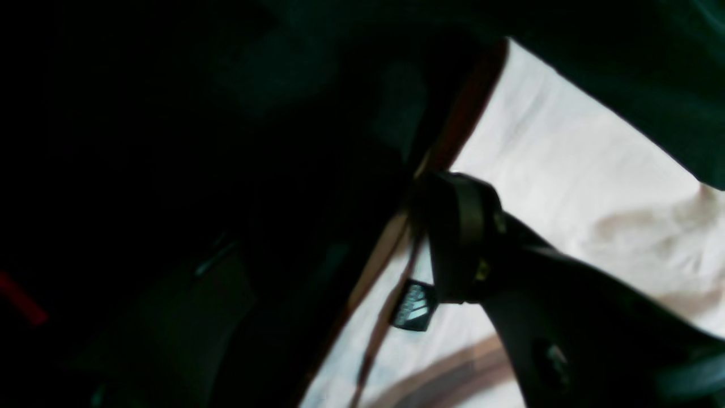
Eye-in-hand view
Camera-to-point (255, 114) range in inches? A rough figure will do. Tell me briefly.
About 4 inches.
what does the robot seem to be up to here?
it seems to be handling or folding a piece of cloth.
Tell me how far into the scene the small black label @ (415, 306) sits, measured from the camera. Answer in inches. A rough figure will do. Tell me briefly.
Approximately 4 inches.
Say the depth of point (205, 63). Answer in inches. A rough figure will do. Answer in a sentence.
It's about 4 inches away.
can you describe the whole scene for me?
a dark gripper reaches over a pale piece of cloth with a brownish edge and a small dark tag near it. the cloth lies against a very dark background, and there's a bit of red at the left edge. the picture is dim and a little blurry.
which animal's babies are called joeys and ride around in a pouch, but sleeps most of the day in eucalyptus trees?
the koala
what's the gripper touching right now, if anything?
pale fabric
